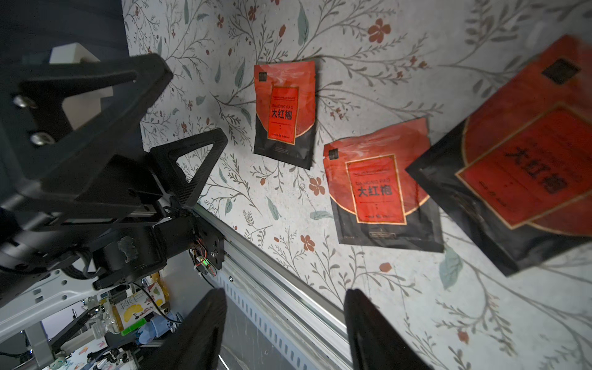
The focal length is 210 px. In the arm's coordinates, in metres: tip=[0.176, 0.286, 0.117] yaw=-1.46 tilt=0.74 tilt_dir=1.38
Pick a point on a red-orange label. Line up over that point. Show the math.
Red-orange label: at (523, 193)
Spot straight below the gripper: (372, 220)
Gap right in the picture ≈ 0.076 m
Gap up in the picture ≈ 0.039 m
Picture right, in the arm's axes = (cos(yaw), sin(yaw)) = (cos(-1.46), sin(-1.46)) = (0.111, -0.994)
Picture up, in the arm's axes = (-sin(yaw), cos(yaw)) = (0.994, 0.111)
Move = gap right · picture right + gap up · picture up = 0.076 · (0.111, -0.994) + 0.039 · (0.994, 0.111) = (0.047, -0.071) m
New position = tip + move = (0.176, 0.286) + (0.047, -0.071) = (0.223, 0.215) m
Length of the move = √(0.047² + (-0.071)²) = 0.085 m
Lined up before moving (within 0.02 m)? 0.085 ≥ 0.02, so no
